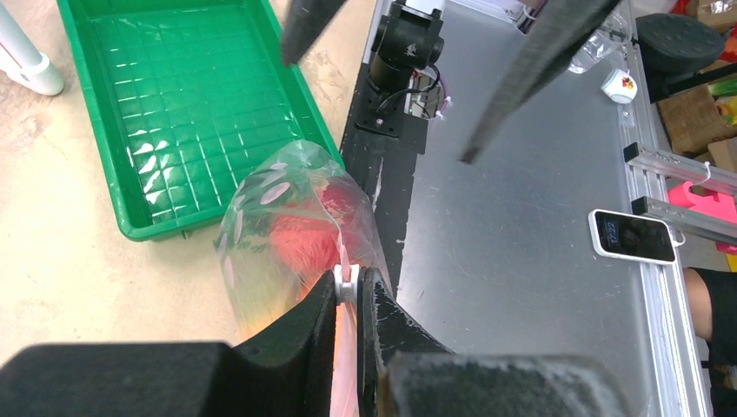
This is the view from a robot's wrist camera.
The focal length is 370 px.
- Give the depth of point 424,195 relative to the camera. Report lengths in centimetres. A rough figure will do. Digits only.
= 54
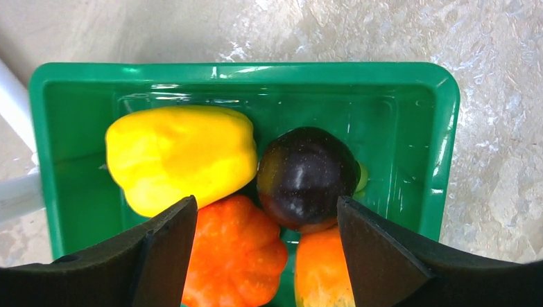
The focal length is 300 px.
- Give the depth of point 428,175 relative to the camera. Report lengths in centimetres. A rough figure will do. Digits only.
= 15
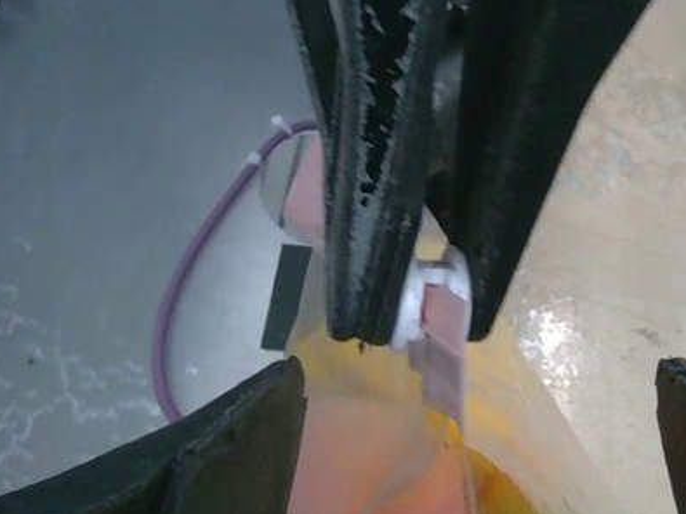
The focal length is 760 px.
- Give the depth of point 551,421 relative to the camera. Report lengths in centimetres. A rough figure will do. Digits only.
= 41
